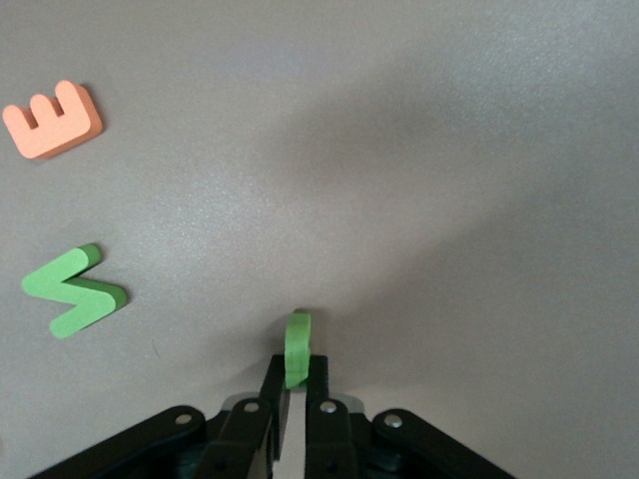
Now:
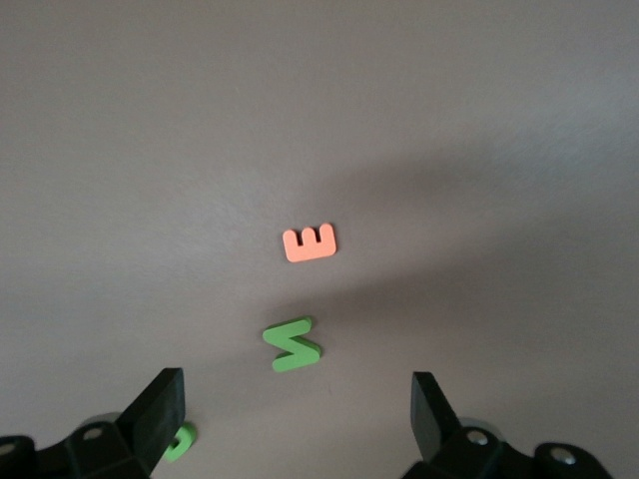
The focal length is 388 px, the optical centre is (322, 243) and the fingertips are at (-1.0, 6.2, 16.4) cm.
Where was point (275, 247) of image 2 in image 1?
[3, 141]
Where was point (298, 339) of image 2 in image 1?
[78, 282]
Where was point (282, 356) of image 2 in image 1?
[60, 313]
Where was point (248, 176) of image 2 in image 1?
out of view
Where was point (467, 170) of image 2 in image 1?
out of view
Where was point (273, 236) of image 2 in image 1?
out of view
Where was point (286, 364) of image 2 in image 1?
[69, 324]
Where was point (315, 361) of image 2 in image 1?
[112, 311]
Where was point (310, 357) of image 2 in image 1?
[102, 306]
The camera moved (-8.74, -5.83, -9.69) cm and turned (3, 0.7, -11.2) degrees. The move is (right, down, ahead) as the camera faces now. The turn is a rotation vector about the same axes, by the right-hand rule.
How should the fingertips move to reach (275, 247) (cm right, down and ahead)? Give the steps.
Match in image 1: (3, 141)
Lens distortion: small
With the camera's turn undone = (3, 141) rotated by (-3, -0.7, 11.2) degrees = (24, 102)
Shift in x = 24 - 275 = -251 px
Pixels from centre = 24 - 322 = -298 px
Depth = (focal length * move right - pixels from centre * move ahead) / shift = (388 * (-8.74) - (-298) * (-9.69)) / (-251) = (-3391.12 - 2887.62) / (-251) = -6278.74 / (-251) = 25.0 cm
Right of the camera = (x - centre x) * depth / focal length = (275 - 322) * 25.0 / 388 = -3.0 cm
Down from the camera = (y - centre y) * depth / focal length = (247 - 243) * 25.0 / 388 = 0.3 cm
Offset = (right, down, depth) - fingertips = (-3.0, 0.3, 25.0) - (-1.0, 6.2, 16.4) = (-2.0, -5.9, 8.6) cm
Between the fingers? no
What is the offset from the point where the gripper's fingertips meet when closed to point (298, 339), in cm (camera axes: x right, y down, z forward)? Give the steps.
Match in image 1: (78, 282)
Lens distortion: small
With the camera's turn undone = (78, 282) rotated by (-3, -0.7, 11.2) degrees = (66, 254)
Shift in x = 66 - 298 = -232 px
Pixels from centre = 66 - 322 = -256 px
Depth = (focal length * move right - pixels from centre * move ahead) / shift = (388 * (-8.74) - (-256) * (-9.69)) / (-232) = (-3391.12 - 2480.64) / (-232) = -5871.76 / (-232) = 25.3 cm
Right of the camera = (x - centre x) * depth / focal length = (298 - 322) * 25.3 / 388 = -1.6 cm
Down from the camera = (y - centre y) * depth / focal length = (339 - 243) * 25.3 / 388 = 6.3 cm
Offset = (right, down, depth) - fingertips = (-1.6, 6.3, 25.3) - (-1.0, 6.2, 16.4) = (-0.6, 0.1, 8.9) cm
Between the fingers? no
